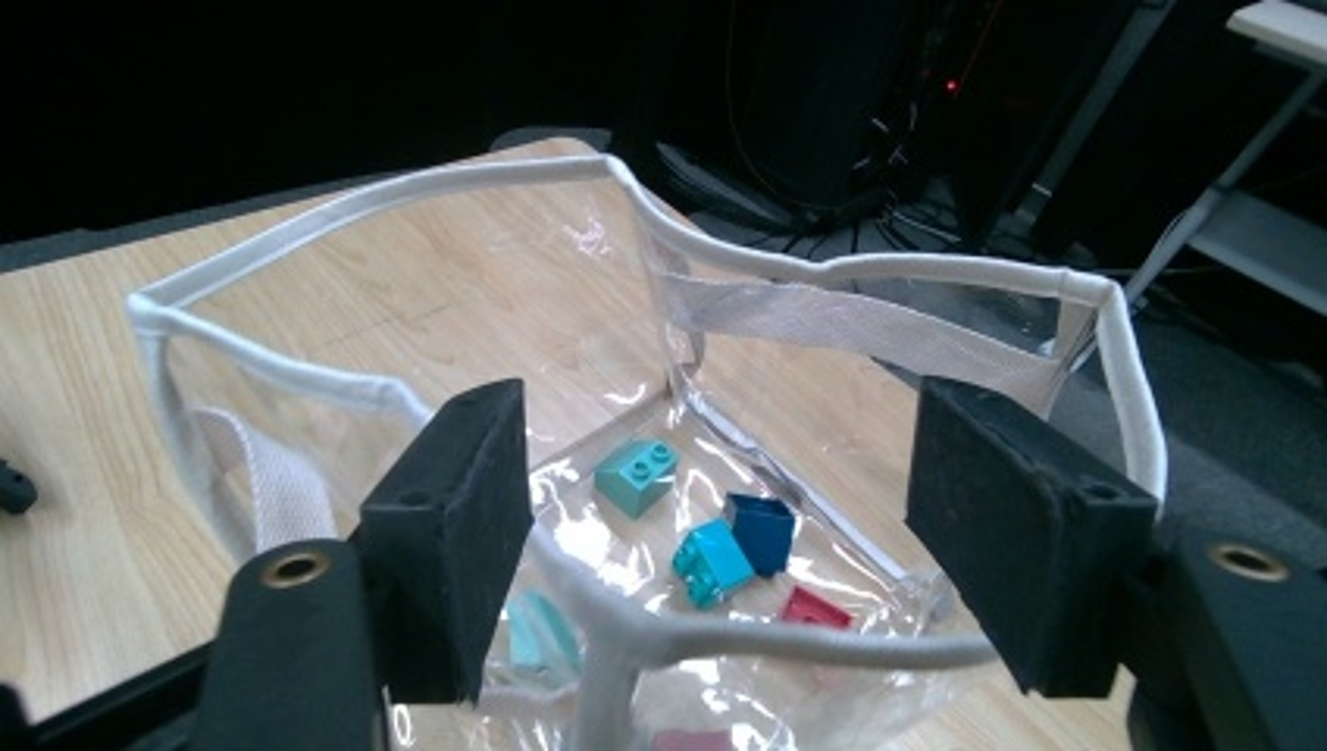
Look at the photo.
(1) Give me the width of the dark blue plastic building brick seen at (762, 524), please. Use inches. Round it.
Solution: About 1 in.
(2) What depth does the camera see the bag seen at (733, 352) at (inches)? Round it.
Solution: Roughly 18 in from the viewpoint.
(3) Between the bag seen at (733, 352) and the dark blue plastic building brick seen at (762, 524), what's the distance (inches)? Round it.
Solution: I'd say 6 in.
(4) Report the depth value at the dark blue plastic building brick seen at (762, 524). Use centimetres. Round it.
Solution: Roughly 34 cm from the viewpoint.
